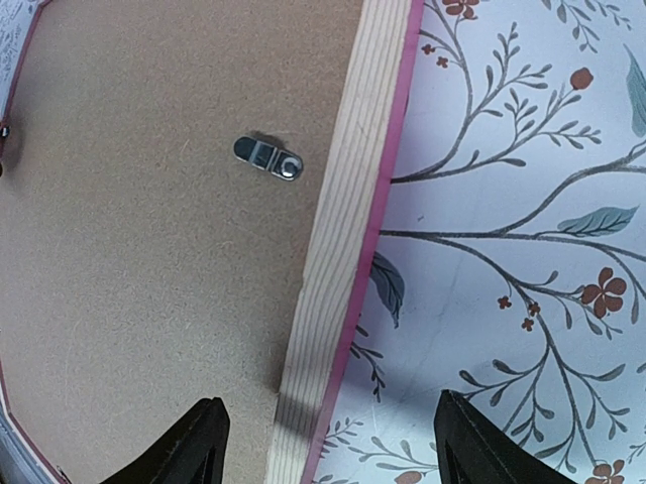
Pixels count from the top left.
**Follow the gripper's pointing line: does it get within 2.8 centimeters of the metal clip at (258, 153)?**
No

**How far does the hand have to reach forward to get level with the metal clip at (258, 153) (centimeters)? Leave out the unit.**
4.7

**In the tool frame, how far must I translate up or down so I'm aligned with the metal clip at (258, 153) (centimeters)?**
up: 6.7

